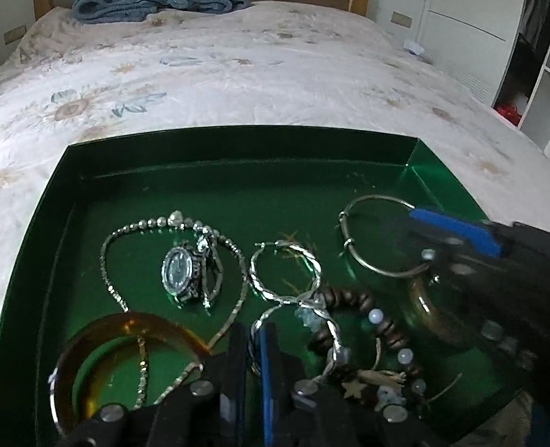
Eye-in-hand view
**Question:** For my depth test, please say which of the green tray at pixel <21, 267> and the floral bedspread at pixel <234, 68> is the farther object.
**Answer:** The floral bedspread.

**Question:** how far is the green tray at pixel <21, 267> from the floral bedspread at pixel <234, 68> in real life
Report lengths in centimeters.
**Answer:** ~42.1 centimeters.

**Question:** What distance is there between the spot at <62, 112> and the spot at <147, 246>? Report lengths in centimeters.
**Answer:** ~28.8 centimeters.

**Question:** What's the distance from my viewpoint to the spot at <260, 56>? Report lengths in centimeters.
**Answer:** ~49.9 centimeters.

